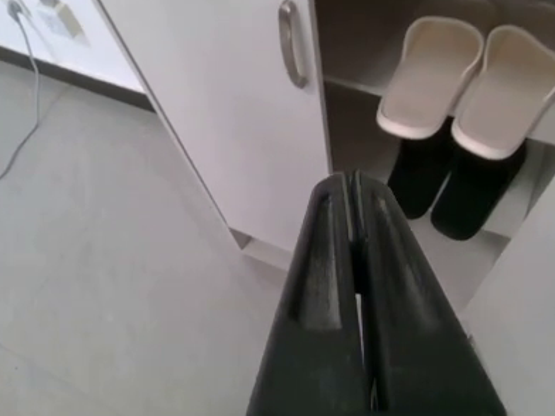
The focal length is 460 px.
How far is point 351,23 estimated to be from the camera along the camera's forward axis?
0.62 m

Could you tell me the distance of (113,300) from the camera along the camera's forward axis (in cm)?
119.4

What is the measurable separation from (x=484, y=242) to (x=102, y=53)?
108.2 cm

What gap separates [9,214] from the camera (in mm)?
1372

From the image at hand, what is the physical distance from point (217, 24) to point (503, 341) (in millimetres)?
622

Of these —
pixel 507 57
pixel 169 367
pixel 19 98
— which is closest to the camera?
pixel 507 57

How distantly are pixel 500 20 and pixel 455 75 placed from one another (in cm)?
12.4

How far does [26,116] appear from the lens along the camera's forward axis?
1525 millimetres

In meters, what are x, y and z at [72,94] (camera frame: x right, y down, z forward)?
(-0.641, -0.360, 1.530)

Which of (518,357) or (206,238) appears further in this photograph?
(206,238)

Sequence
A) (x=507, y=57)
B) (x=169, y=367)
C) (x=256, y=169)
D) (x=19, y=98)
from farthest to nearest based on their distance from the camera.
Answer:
(x=19, y=98)
(x=169, y=367)
(x=256, y=169)
(x=507, y=57)

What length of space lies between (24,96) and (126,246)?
689 millimetres

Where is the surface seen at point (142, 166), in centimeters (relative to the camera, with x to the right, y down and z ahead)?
(-38.0, -11.9, 136.0)

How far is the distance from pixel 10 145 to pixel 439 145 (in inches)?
51.42

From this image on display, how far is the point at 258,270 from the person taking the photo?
1.16 m

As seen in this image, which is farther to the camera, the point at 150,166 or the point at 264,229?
the point at 150,166

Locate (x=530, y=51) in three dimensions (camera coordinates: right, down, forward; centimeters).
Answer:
(28.8, -17.9, 50.9)

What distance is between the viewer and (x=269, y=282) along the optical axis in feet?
3.74

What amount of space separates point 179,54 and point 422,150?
0.41m

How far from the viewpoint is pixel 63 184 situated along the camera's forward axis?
1382mm

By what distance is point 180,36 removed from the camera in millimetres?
534

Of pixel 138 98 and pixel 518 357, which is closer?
pixel 518 357

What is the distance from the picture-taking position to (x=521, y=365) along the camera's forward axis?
2.171ft
